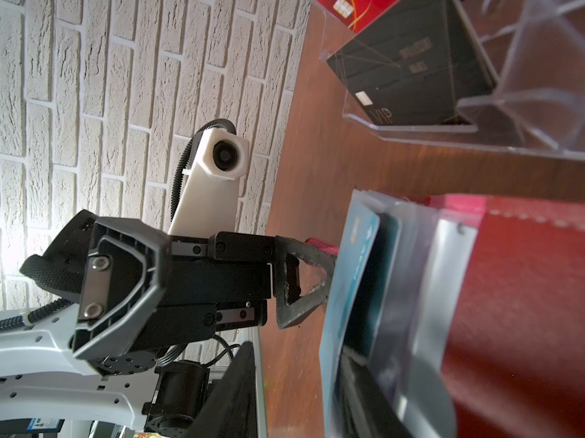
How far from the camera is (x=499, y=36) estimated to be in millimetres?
59

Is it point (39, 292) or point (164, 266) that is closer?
point (164, 266)

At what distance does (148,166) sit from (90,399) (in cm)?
42.3

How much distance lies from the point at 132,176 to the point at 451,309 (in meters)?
0.662

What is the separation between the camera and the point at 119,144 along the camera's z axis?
0.551 m

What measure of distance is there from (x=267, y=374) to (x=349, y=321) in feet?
1.002

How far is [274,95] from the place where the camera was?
0.592 m

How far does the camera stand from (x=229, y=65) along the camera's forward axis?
556 millimetres

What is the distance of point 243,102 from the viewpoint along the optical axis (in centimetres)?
58.2

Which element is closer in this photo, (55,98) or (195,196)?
(195,196)

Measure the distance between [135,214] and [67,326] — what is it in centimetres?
40.2

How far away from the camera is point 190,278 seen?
0.168 meters

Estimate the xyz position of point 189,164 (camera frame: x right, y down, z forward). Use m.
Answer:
(-0.076, -0.038, 0.183)

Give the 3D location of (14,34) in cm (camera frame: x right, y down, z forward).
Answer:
(-53.1, -33.3, 46.8)

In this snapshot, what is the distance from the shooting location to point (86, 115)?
52.5 centimetres

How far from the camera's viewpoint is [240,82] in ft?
1.869

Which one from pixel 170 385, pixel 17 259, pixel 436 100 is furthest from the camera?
pixel 17 259

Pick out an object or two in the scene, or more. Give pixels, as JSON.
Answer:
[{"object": "card holder", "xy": [547, 303]}]
